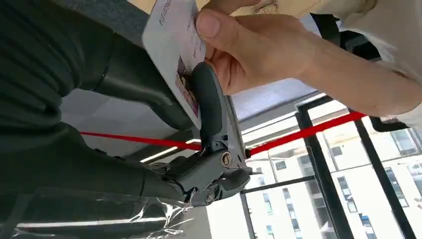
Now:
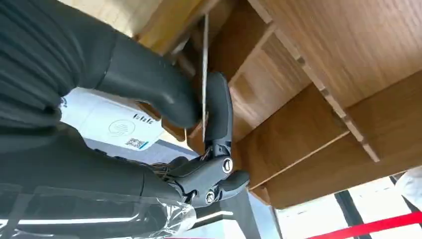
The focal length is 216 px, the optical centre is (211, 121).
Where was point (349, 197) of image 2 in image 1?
[309, 122]
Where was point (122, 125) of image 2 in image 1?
out of view
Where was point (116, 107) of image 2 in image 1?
out of view
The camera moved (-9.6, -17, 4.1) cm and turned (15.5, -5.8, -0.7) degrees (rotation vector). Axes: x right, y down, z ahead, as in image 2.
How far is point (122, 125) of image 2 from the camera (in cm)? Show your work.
Same point in image 1: out of view, so can't triangulate
Depth: about 24.5 cm
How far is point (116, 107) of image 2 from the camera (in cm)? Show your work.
Same point in image 1: out of view, so can't triangulate
Depth: about 22.1 cm
